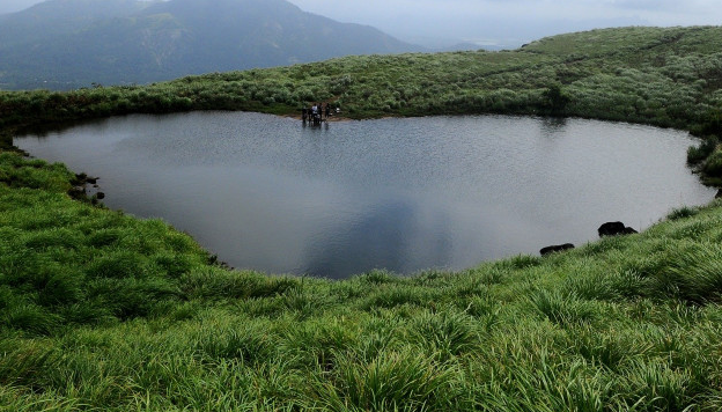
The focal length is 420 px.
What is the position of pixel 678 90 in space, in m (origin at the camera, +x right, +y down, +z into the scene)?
(31.85, -11.63, 44.73)

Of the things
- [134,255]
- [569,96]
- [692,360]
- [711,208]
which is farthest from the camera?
[569,96]

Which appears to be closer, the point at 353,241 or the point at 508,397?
the point at 508,397

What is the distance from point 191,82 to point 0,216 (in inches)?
1532

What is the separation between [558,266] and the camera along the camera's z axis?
12400mm

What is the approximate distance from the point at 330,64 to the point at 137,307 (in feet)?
184

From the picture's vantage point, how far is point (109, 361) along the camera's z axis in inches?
228

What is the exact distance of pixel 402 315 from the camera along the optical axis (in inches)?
347

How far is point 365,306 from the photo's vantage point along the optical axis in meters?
9.77

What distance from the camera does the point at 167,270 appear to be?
38.6ft

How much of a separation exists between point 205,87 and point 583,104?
3833cm

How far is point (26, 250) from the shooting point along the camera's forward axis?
1130 cm

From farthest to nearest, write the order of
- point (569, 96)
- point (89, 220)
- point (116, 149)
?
1. point (569, 96)
2. point (116, 149)
3. point (89, 220)

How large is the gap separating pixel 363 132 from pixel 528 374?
99.6 ft

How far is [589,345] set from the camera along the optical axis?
522cm

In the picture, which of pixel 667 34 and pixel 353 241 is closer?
pixel 353 241

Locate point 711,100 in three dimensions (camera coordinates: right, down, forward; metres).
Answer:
(32.09, -9.78, 41.06)

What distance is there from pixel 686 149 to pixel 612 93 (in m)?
17.8

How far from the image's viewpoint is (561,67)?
58.0 meters

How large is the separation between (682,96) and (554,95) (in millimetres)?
12199

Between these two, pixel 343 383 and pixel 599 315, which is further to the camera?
pixel 599 315

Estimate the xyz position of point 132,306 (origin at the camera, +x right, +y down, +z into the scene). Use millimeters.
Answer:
(-5521, 2407, 9943)

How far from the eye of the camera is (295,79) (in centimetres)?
5349
